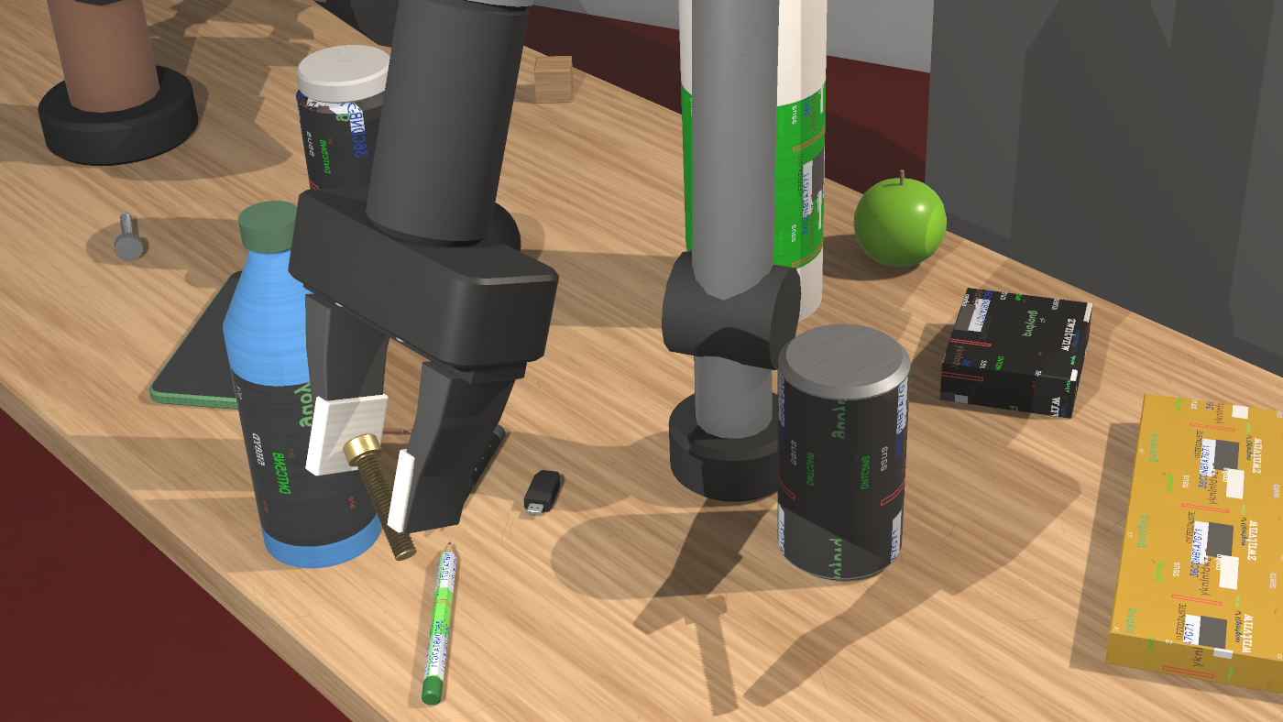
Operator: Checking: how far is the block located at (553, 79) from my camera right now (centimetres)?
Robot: 144.5 cm
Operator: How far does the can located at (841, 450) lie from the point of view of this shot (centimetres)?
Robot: 90.8 cm
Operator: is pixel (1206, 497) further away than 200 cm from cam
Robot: no
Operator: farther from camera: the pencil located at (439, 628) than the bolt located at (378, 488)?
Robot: yes
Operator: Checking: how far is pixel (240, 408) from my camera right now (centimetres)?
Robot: 94.5 cm
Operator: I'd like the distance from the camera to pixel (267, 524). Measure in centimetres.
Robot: 98.1 cm
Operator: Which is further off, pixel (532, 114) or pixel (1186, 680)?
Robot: pixel (532, 114)
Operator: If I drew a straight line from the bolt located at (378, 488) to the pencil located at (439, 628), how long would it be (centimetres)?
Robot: 31.1 cm
